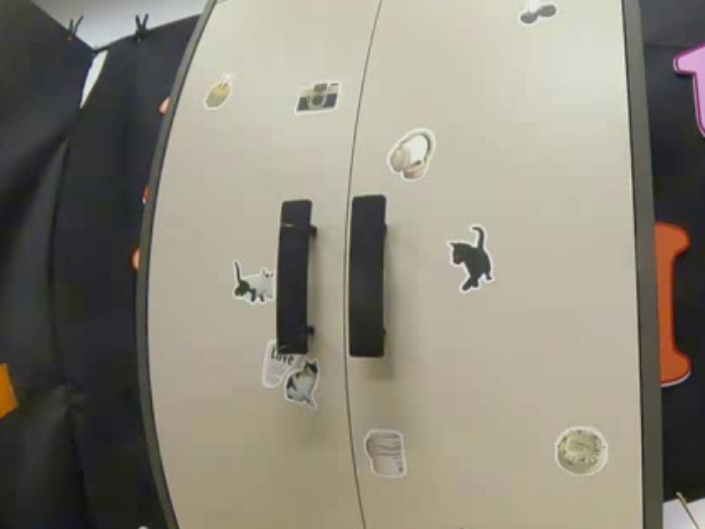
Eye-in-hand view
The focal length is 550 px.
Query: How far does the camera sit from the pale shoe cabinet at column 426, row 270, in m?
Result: 0.450 m.
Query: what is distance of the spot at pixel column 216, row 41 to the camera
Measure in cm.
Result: 62.9 cm.
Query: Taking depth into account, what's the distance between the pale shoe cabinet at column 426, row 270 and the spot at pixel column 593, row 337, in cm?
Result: 15.3 cm.
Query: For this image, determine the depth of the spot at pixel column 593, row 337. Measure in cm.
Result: 38.4 cm.
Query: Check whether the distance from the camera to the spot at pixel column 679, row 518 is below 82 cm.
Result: Yep.
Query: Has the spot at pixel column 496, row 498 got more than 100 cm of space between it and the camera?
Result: Nope.
